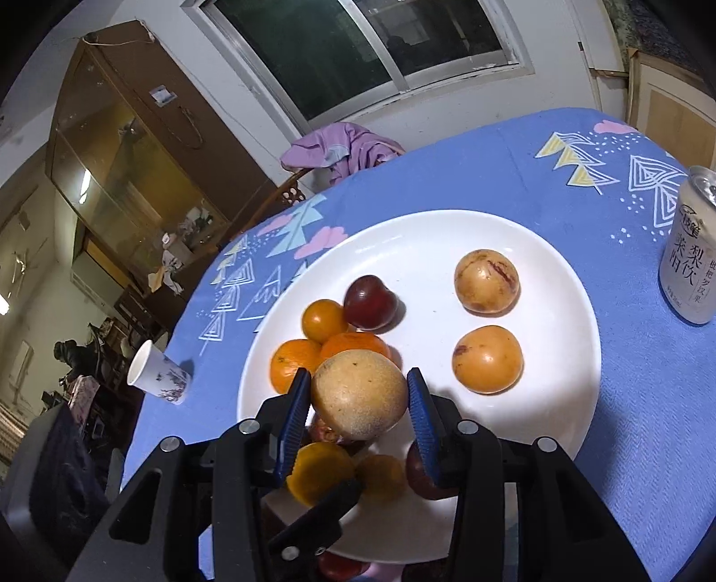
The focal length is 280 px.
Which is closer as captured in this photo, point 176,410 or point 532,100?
point 176,410

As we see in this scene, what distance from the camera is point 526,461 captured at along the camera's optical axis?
0.062 meters

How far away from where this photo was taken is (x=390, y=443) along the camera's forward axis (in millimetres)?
154

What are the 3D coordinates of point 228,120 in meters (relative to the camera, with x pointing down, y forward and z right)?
(-0.913, 1.018, -0.651)

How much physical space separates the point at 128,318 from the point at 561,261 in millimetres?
2216

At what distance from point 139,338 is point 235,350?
1989 mm

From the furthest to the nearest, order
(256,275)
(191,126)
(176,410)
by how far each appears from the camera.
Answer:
1. (191,126)
2. (256,275)
3. (176,410)

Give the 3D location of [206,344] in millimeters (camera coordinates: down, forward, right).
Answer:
(60, 370, -233)

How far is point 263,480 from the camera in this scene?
63mm

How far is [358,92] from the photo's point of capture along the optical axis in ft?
3.322

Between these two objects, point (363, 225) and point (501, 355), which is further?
point (363, 225)

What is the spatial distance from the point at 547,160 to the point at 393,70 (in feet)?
3.484

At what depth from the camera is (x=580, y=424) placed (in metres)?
0.086

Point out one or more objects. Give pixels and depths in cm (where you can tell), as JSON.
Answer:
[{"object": "tan round fruit", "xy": [360, 394], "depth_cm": 10.2}, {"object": "drink can", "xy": [692, 251]}, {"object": "paper cup", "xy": [157, 374], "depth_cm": 28.1}]

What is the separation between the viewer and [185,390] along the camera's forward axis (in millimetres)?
319

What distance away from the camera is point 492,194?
0.814ft

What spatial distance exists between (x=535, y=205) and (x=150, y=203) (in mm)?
1685

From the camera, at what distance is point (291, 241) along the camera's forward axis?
406mm
